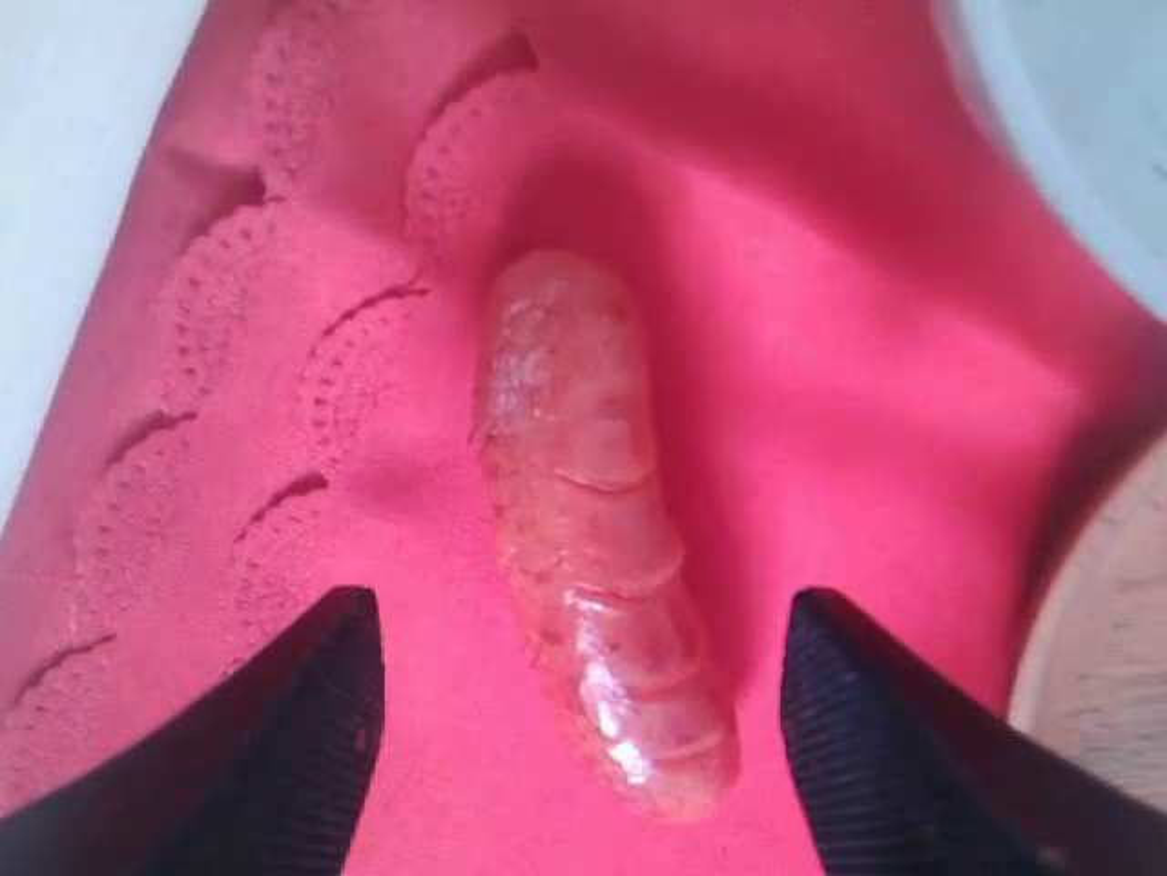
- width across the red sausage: 26 mm.
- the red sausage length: 89 mm.
